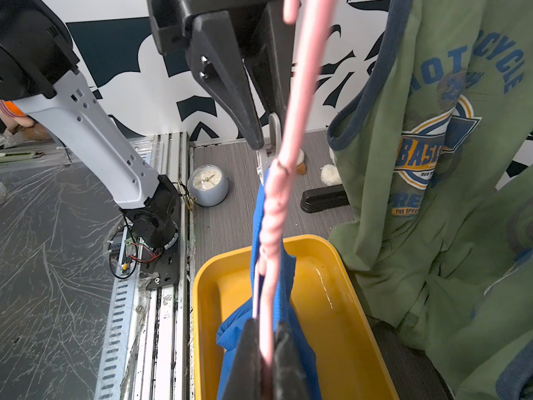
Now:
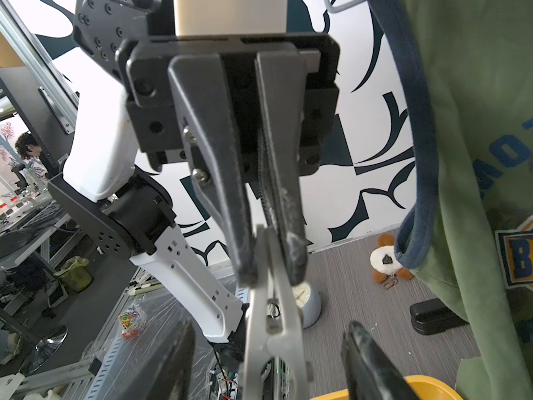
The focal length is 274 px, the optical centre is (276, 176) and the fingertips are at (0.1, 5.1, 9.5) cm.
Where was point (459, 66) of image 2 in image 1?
out of view
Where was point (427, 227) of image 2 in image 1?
[361, 118]
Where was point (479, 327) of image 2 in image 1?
[370, 193]
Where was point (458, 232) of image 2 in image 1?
[384, 124]
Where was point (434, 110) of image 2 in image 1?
[409, 16]
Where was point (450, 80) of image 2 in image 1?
out of view
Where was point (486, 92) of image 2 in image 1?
[440, 16]
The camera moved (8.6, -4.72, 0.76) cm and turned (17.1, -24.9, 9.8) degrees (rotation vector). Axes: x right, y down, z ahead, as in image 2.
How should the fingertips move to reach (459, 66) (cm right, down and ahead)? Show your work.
Same point in image 1: out of view, so can't triangulate
Depth ≈ 20.1 cm
Right of the camera ≈ 13.5 cm
Down from the camera ≈ -7.5 cm
Offset = (right, down, depth) − fingertips = (13.5, -7.5, 20.1) − (0.1, 5.1, 9.5) = (13.4, -12.6, 10.6) cm
Would the fingertips close on that exact spot? no
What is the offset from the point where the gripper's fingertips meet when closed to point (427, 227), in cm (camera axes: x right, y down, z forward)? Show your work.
Same point in image 1: (361, 118)
Lens distortion: small
Without the rotation = (361, 118) rotated by (-17.1, 24.9, -9.8) degrees = (510, 168)
Disparity in x = 510 − 427 = 83 px
Pixels from centre = 510 − 276 = 234 px
Depth = (focal length × move right − pixels from centre × move ahead) ÷ disparity = (274 × 8.6 − 234 × 0.76) ÷ 83 = (2356.4 − 177.84) ÷ 83 = 2178.56 ÷ 83 = 26.2 cm
Right of the camera ≈ 14.4 cm
Down from the camera ≈ 4.6 cm
Offset = (right, down, depth) − fingertips = (14.4, 4.6, 26.2) − (0.1, 5.1, 9.5) = (14.3, -0.5, 16.7) cm
Would the fingertips close on that exact spot? no
